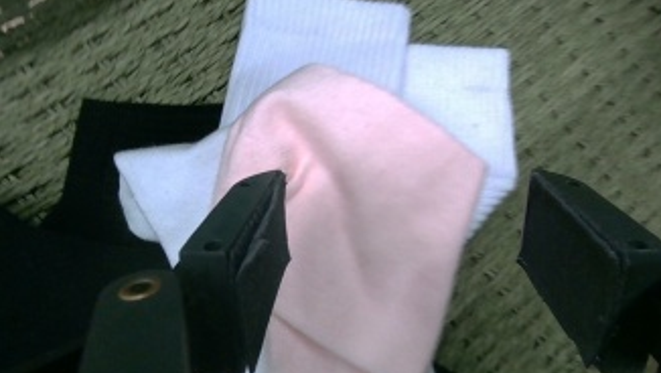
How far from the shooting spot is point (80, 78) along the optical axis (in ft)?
0.603

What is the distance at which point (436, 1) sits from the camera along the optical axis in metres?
0.202

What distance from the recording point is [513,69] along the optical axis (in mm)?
200

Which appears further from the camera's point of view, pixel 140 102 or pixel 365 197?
pixel 140 102

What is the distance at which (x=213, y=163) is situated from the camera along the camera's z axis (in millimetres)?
155

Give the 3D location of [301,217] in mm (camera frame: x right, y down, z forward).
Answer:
(-9, 10, 141)

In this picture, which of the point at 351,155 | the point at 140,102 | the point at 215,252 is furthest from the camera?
the point at 140,102

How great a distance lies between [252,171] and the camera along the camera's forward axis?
0.139 meters

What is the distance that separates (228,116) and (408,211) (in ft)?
0.267

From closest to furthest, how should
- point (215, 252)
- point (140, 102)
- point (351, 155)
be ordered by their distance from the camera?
point (215, 252) < point (351, 155) < point (140, 102)

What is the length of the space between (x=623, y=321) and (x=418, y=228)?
0.076 m

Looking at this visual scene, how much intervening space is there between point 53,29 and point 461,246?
183 mm

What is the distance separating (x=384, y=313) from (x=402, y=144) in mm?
53

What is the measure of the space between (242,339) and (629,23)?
0.238m

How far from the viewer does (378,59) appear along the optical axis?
0.179 m

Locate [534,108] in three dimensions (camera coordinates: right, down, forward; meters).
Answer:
(0.095, -0.036, 0.197)

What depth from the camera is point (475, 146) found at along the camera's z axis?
0.186 meters

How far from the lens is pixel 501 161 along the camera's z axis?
7.23 inches

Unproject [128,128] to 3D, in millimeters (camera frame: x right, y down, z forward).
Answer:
(-76, -22, 172)

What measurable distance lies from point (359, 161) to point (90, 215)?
0.102 m

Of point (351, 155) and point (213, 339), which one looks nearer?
point (213, 339)

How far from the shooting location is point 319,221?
14.1cm
